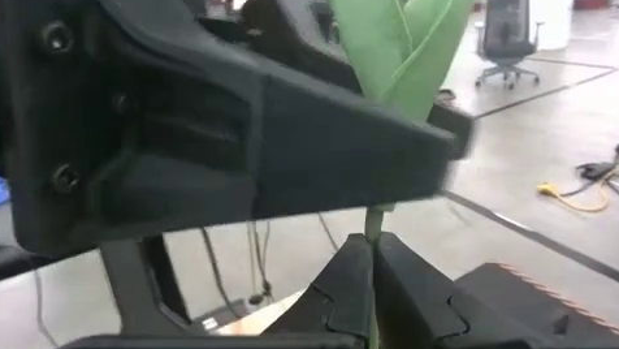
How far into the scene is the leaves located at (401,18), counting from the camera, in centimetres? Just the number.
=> 10.3
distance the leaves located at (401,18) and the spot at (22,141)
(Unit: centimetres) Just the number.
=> 8.3
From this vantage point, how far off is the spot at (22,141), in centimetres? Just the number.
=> 7.4
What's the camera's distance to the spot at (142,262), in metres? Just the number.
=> 0.444
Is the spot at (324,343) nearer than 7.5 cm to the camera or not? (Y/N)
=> Y
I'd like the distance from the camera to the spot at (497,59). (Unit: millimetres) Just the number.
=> 4558
